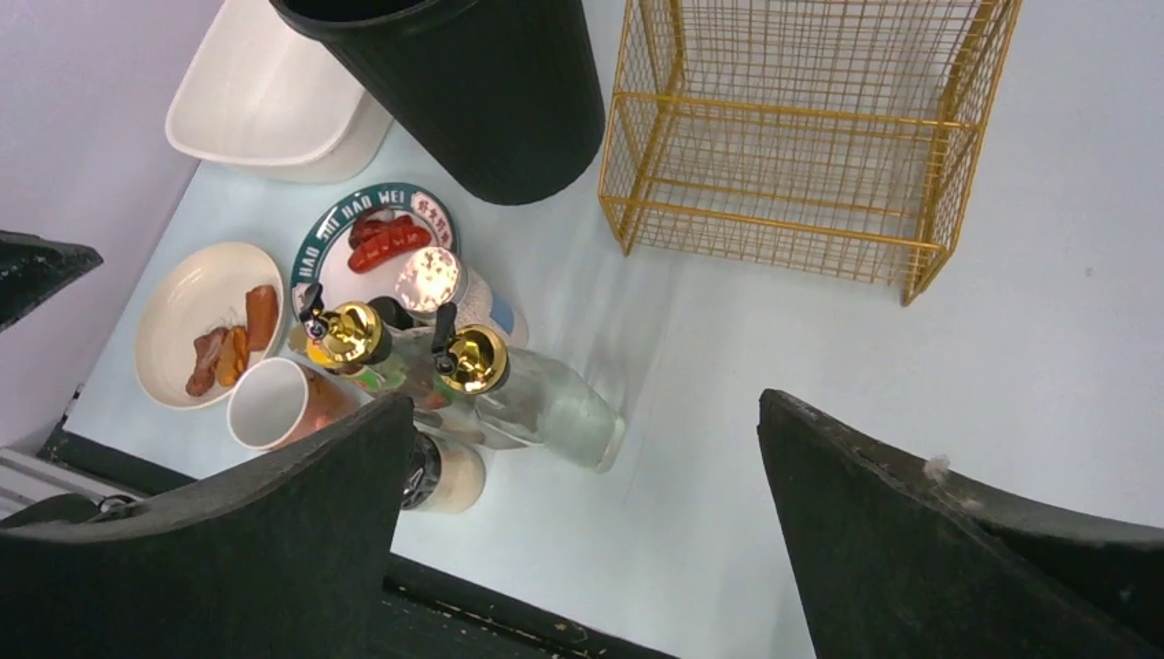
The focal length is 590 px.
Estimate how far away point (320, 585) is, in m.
0.097
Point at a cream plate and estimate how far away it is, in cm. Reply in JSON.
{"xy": [199, 295], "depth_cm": 69.6}
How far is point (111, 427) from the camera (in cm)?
67.5
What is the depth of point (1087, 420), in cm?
44.2
